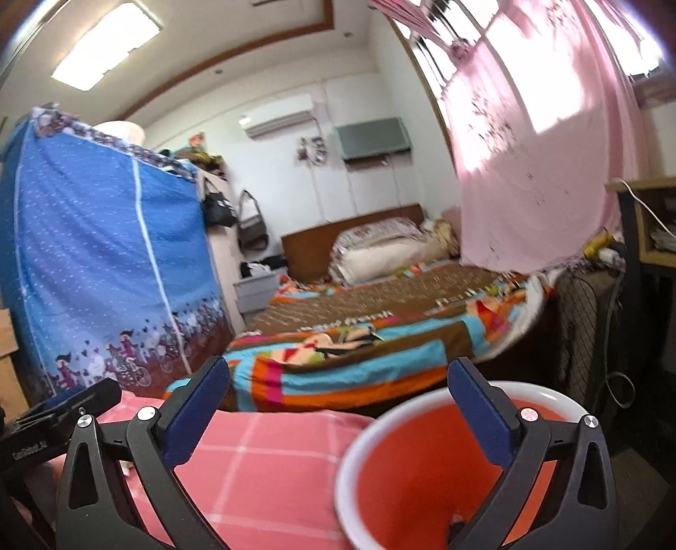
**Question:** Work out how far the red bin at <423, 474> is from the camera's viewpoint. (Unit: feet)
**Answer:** 0.9

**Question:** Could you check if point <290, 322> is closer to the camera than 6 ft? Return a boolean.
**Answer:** True

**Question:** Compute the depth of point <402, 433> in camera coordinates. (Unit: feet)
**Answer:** 0.9

